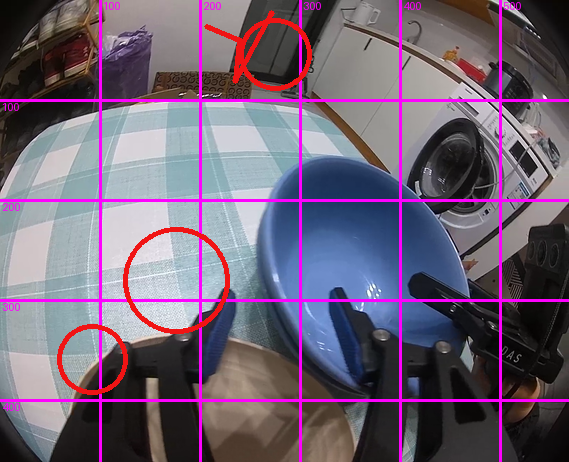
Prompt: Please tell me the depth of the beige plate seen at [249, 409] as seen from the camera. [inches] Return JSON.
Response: {"result_in": 5}

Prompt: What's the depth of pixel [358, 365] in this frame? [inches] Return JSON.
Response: {"result_in": 3}

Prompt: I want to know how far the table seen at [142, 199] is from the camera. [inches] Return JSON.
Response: {"result_in": 8}

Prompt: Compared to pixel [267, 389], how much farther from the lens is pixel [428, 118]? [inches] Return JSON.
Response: {"result_in": 29}

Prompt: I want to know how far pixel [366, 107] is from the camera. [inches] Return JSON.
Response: {"result_in": 49}

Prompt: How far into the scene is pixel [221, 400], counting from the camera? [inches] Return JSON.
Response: {"result_in": 5}

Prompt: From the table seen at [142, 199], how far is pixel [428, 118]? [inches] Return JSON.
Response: {"result_in": 52}

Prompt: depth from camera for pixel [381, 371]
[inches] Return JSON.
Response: {"result_in": 2}

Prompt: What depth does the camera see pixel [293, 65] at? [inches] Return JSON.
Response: {"result_in": 57}

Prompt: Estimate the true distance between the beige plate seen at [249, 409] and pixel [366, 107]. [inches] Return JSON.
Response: {"result_in": 65}

